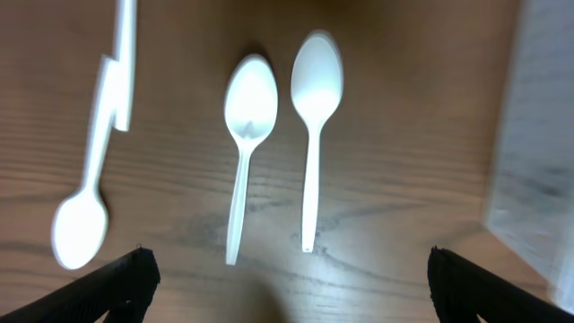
The camera is separated from pixel (x=253, y=222) by 24.1 cm.
Of pixel (x=95, y=254) and pixel (x=261, y=64), the one sitting further away is pixel (x=95, y=254).
The scene depth at pixel (x=163, y=68) is 21.3 cm.
As the crow flies, pixel (x=19, y=233) to pixel (x=253, y=222) is 19.9 cm.
The photo places pixel (x=472, y=285) at a depth of 7.2 cm.
Straight-line distance, pixel (x=163, y=68) to pixel (x=472, y=285): 22.1 cm.
